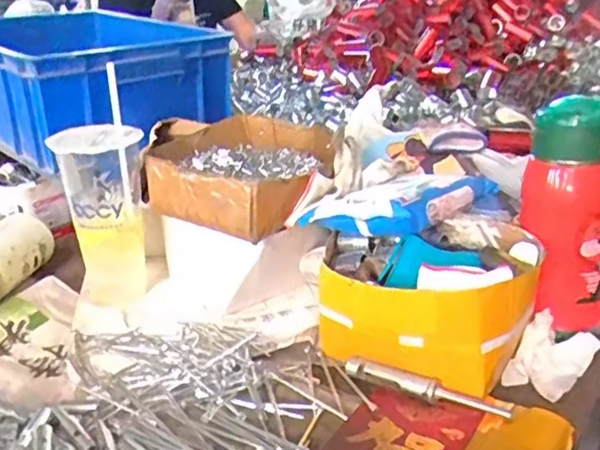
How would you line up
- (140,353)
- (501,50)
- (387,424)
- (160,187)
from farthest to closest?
(501,50), (160,187), (140,353), (387,424)

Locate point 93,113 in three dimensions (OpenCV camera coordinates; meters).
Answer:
(-0.254, -0.137, 0.756)

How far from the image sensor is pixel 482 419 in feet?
1.478

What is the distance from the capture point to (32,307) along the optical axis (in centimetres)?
64.4

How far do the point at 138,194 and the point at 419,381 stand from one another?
346 millimetres

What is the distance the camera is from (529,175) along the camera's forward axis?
51.7 centimetres

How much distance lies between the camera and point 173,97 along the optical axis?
33.67 inches

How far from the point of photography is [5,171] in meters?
0.864

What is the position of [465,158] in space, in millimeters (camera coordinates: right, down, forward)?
(195, -78, 727)

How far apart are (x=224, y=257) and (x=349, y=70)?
63.8 cm

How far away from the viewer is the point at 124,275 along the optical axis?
2.127 ft

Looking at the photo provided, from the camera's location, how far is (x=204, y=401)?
0.492 meters

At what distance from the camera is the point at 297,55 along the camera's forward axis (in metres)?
1.446

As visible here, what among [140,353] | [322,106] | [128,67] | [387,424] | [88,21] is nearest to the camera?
[387,424]

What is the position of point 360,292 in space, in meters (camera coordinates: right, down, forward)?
(0.048, 0.053, 0.485)

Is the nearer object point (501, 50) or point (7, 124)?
point (7, 124)

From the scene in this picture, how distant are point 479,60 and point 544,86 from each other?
31.5cm

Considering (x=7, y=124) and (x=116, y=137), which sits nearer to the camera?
(x=116, y=137)

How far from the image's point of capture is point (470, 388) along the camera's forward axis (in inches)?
18.96

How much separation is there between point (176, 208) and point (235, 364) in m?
0.178

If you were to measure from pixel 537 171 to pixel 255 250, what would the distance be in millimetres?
272

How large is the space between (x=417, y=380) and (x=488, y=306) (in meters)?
0.085
